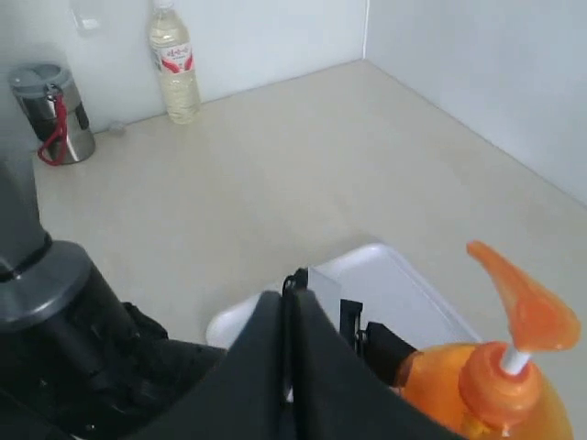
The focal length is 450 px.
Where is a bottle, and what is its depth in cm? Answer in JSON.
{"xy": [170, 36], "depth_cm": 72.9}
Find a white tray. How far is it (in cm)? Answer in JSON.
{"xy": [373, 275], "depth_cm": 56.0}
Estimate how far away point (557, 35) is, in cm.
59.0
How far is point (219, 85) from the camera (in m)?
0.88
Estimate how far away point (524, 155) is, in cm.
69.5
